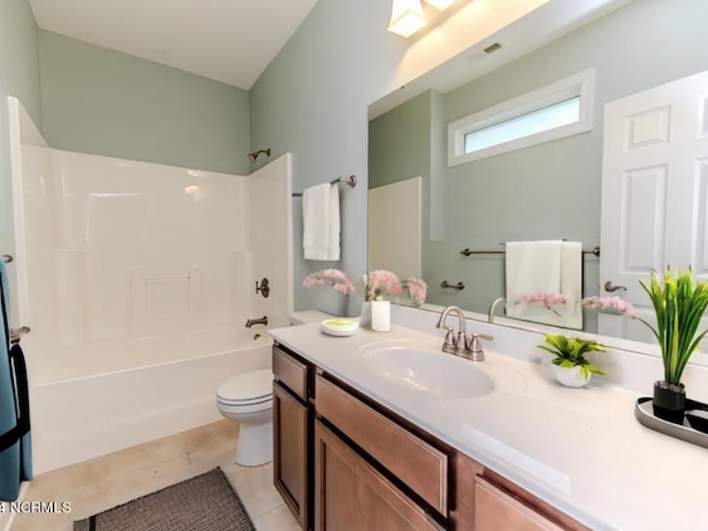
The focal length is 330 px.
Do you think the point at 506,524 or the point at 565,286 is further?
the point at 565,286

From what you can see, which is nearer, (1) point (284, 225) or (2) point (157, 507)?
(2) point (157, 507)

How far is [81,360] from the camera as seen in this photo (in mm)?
2549

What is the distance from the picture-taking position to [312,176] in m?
2.29

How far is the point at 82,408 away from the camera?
2.01 m

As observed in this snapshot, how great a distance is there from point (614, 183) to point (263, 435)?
201cm

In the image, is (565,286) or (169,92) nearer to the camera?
(565,286)

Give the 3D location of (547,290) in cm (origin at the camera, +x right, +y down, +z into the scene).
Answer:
(65, 8, 109)

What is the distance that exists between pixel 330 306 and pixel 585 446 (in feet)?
5.45

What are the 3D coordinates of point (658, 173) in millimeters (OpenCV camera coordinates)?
(785, -238, 837)

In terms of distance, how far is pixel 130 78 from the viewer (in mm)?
2769

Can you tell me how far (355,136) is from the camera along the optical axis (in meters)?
1.90

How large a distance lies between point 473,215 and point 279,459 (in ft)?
4.49

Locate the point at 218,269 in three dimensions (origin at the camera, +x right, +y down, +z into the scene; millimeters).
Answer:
(-1308, 43, 3243)

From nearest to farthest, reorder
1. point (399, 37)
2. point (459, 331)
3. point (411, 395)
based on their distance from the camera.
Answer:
point (411, 395) → point (459, 331) → point (399, 37)

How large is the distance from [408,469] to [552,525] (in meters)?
0.35

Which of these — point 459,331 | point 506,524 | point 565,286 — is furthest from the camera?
point 459,331

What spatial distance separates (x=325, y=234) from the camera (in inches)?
80.5

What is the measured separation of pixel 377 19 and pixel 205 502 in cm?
254

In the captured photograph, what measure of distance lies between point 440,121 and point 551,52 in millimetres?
457

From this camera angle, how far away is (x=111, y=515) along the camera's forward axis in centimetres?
155

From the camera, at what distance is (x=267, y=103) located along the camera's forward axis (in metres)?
2.93

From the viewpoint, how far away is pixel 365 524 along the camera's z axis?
3.13ft
